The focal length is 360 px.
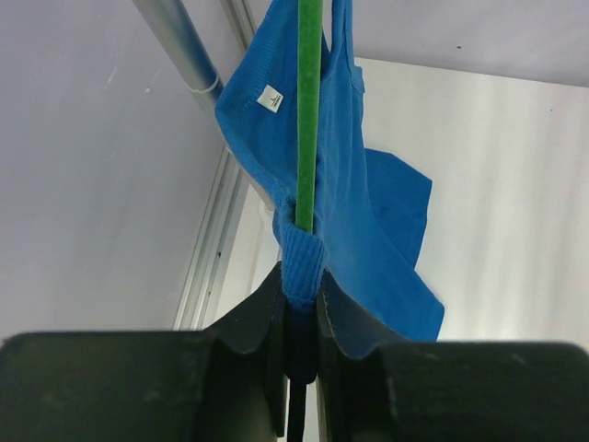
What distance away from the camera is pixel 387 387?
1.30 inches

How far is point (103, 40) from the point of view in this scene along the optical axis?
0.337 metres

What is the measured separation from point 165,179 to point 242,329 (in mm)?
452

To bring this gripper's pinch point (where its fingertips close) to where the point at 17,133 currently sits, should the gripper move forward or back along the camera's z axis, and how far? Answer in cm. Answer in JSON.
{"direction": "forward", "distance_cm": 12.6}

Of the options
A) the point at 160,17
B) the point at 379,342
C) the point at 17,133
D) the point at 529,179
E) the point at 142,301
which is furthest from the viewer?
the point at 529,179

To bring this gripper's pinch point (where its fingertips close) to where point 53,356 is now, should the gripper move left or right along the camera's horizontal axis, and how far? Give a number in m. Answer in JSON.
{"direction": "left", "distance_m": 0.024}

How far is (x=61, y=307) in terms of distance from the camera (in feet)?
1.166

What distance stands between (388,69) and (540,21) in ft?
0.695

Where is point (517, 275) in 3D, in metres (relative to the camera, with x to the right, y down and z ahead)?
(0.309, 0.077, 0.504)

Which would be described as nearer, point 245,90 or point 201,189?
point 245,90

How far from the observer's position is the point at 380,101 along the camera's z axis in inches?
23.06

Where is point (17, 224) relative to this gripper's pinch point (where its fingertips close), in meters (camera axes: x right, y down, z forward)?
(-0.232, -0.017, 0.142)

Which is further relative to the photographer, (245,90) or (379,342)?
(245,90)

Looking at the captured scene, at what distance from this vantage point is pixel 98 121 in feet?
1.153

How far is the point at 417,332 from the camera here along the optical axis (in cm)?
49.3

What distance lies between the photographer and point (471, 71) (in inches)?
22.94

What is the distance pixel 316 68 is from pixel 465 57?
0.572 m

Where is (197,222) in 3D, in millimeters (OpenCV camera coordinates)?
(-170, 1, 602)

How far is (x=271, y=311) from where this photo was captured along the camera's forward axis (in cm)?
9.0

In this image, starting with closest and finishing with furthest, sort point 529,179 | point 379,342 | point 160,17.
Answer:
point 379,342 → point 160,17 → point 529,179

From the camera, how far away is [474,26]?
19.78 inches

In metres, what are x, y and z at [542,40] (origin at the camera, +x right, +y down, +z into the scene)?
(0.340, -0.252, 0.496)

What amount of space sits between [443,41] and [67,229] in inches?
22.12

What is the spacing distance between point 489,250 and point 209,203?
0.442 m

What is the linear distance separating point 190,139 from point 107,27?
0.673ft

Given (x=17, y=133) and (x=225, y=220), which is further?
(x=225, y=220)

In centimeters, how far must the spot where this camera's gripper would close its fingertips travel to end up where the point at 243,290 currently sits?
41.3
